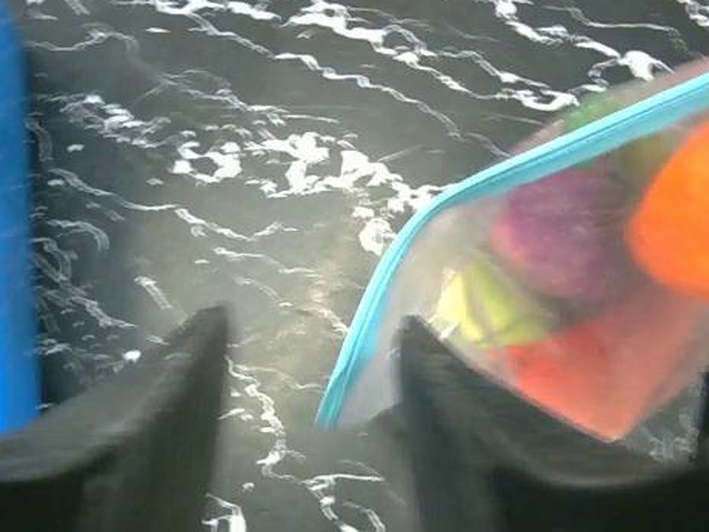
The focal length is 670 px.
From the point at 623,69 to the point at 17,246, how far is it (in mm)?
406

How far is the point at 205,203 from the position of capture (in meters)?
0.421

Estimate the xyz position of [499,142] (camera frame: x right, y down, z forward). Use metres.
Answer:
(0.094, -0.081, 0.440)

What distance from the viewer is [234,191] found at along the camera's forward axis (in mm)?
424

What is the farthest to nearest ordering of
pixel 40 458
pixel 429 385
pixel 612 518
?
pixel 429 385, pixel 40 458, pixel 612 518

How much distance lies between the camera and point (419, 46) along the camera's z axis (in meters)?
0.457

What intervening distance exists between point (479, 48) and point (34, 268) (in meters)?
0.328

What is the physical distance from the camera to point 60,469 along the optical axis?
0.206 ft

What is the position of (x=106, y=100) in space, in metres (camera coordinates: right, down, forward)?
(-0.168, -0.112, 0.439)

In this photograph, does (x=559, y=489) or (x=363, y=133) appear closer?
(x=559, y=489)

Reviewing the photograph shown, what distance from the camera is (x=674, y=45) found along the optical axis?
0.464 m

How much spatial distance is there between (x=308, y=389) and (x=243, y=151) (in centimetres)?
15.9

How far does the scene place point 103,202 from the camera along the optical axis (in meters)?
0.419

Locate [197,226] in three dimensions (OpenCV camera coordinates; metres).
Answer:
(-0.099, -0.025, 0.416)

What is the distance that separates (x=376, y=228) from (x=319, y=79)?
0.372 feet

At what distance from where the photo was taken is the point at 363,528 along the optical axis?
1.221 ft

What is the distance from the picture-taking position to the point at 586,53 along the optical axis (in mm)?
460

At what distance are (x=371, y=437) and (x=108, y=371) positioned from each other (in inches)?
6.29

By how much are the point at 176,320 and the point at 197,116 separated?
0.455ft

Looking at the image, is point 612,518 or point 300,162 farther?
point 300,162

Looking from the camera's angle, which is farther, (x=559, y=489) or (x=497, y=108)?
(x=497, y=108)

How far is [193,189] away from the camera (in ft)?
1.388

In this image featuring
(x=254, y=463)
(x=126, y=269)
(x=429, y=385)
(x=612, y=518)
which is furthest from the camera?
(x=126, y=269)
